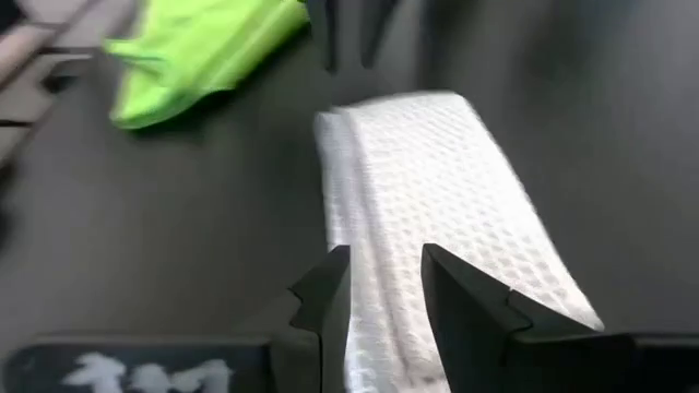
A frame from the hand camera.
Q: Could you estimate how far point (128,247) is from the camera?
A: 0.208 m
Q: Is point (64,275) located more distant from the camera compared to point (78,192)? Reply YES or NO.
A: NO
Q: Tell me how far into the scene point (435,116) sits, measured from the camera.
A: 0.244 m
Q: Which of point (393,174) and point (571,355) is at the greater distance from the camera?
A: point (393,174)
Q: What is the distance between the camera and point (150,189)?
A: 0.232 m
